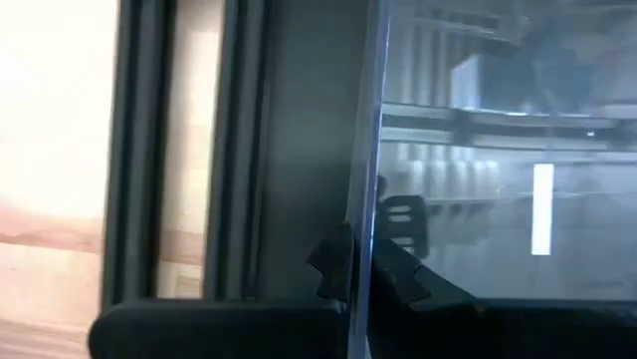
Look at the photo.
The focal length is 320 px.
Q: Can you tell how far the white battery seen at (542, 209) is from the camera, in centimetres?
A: 16.1
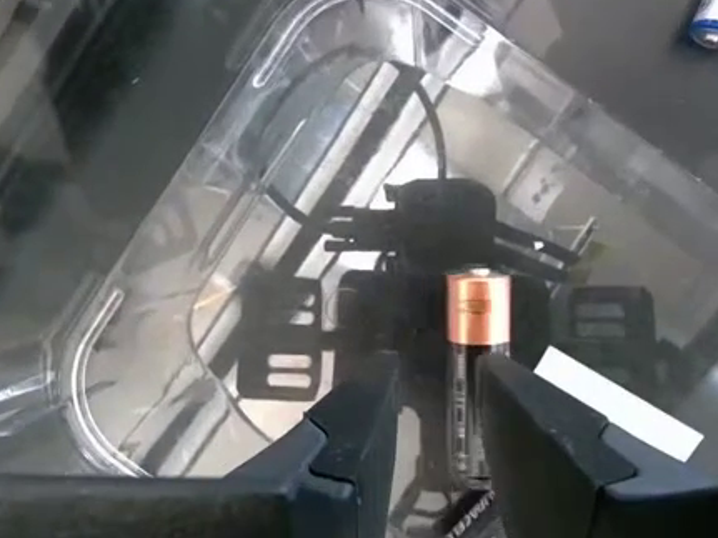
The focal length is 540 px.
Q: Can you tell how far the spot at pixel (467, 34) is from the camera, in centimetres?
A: 13.1
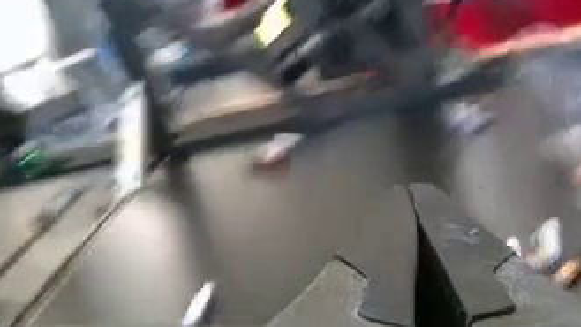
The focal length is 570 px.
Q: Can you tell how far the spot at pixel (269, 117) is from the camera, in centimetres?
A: 80.0
